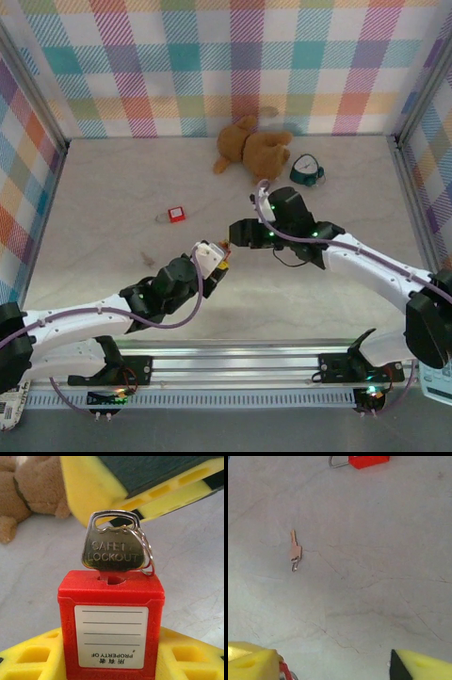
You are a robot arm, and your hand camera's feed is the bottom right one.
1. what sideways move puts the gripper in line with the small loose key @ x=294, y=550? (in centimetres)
5.3 centimetres to the left, roughly.
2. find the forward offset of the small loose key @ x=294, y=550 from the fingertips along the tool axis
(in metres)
Roughly 0.282 metres ahead of the tips.
